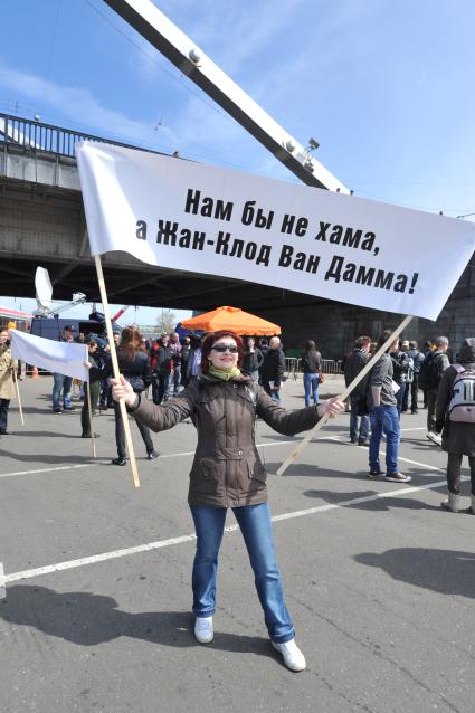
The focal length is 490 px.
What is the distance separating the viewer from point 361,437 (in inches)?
337

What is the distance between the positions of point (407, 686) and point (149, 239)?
2857 mm

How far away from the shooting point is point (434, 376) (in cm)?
924

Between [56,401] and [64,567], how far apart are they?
334 inches

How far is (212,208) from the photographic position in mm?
3164

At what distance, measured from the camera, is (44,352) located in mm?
8117

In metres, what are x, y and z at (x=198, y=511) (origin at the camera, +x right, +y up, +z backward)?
(-0.21, -0.85, -2.67)

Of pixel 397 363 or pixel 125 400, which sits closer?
pixel 125 400

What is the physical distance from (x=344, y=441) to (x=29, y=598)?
6.60 metres

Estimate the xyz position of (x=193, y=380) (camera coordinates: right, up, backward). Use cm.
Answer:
(-26, -14, -287)

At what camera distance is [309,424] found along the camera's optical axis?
2.73 metres

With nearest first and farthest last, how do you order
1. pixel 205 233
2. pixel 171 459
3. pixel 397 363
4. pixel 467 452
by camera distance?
pixel 205 233
pixel 467 452
pixel 171 459
pixel 397 363

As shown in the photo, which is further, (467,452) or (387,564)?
(467,452)

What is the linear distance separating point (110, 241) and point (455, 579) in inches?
134

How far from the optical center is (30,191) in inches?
613

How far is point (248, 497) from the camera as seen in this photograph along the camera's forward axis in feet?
8.63

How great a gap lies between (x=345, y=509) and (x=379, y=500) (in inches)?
23.5

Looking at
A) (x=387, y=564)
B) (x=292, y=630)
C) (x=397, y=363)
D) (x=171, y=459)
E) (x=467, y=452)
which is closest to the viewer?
(x=292, y=630)

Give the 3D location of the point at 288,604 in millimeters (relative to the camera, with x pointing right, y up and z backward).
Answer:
(332, -1601, -3152)

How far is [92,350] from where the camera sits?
11.1 meters

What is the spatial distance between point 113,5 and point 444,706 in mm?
25469

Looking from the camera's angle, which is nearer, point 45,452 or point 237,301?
point 45,452

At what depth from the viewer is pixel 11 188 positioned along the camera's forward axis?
1525 cm
